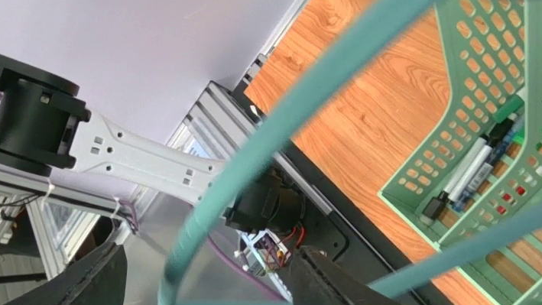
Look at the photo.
Measured in 3D, the distance from the spot at pixel [469, 172] to the spot at pixel [489, 209] is 6.0cm.
From the camera's viewpoint, the farther of the spot at pixel [489, 209] and the spot at pixel [167, 74] is the spot at pixel [167, 74].
Between the spot at pixel [292, 11] and the spot at pixel [469, 172], the lens is nearest to the spot at pixel [469, 172].
The segment joining the spot at pixel [290, 187] and the spot at pixel [167, 74] has a length of 30.8cm.
Out of the spot at pixel [215, 37] and the spot at pixel [290, 187], closest to the camera is the spot at pixel [290, 187].
The distance separating the spot at pixel [400, 108] and the spot at pixel [215, 37] is roughly 34.5cm.
The spot at pixel [400, 108] lies at roughly 64.3cm from the camera.
